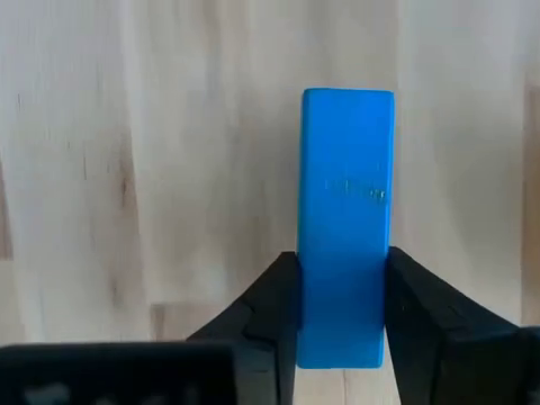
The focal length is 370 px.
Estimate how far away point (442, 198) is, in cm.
13.2
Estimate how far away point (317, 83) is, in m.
0.126
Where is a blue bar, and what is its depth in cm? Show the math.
Position in the image: (348, 116)
Edges: (340, 366), (348, 90)
Apparent size = sqrt((348 - 340)**2 + (366 - 90)**2) = 276 px
Real size ~ 7.0 cm
Depth = focal length * real size / apparent size = 370 * 7.0 / 276 = 9.4 cm
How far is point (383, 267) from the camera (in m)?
0.093
